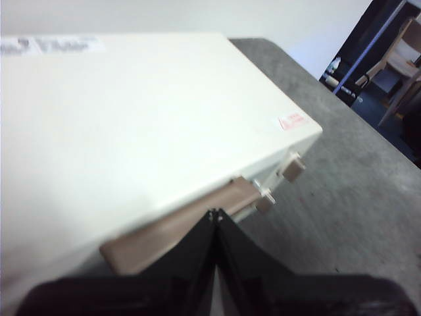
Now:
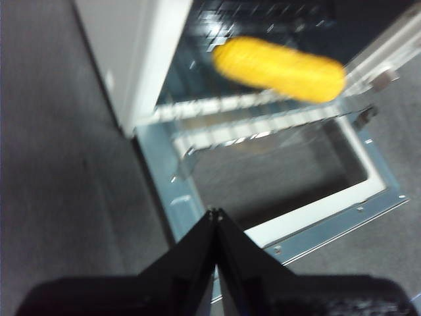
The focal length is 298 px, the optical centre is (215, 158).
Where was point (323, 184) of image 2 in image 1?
out of view
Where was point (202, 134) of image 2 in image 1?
out of view
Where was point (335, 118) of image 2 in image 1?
hidden
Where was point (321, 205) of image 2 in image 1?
out of view
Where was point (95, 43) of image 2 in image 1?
out of view
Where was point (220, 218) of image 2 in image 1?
on the gripper
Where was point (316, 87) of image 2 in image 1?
hidden
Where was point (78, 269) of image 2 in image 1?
out of view
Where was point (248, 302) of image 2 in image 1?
on the gripper
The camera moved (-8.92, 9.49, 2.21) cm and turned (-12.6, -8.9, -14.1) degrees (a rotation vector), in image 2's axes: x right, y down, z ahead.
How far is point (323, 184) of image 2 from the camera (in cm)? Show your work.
Match in image 1: out of view, so can't triangulate
Depth ≈ 38.2 cm
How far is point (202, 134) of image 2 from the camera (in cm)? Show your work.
Match in image 1: out of view, so can't triangulate
Depth ≈ 30.4 cm
